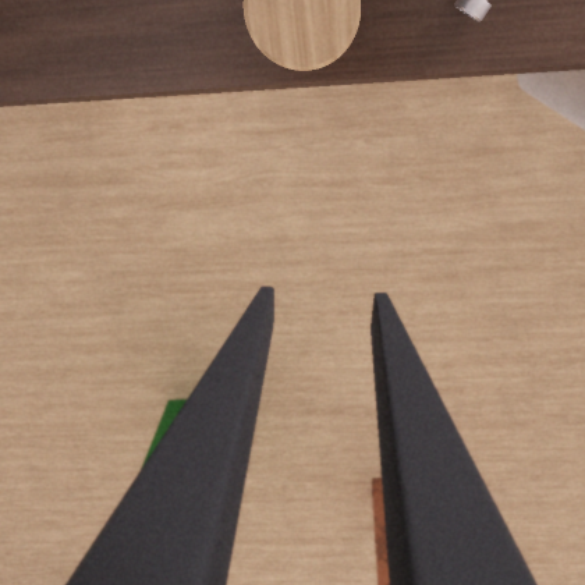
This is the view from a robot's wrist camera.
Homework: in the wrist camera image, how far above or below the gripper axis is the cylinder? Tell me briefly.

0.062 m up relative to the gripper axis.

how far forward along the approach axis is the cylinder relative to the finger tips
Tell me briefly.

Close to 0.043 m.

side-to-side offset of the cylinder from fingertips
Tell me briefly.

It comes to 0.007 m left.

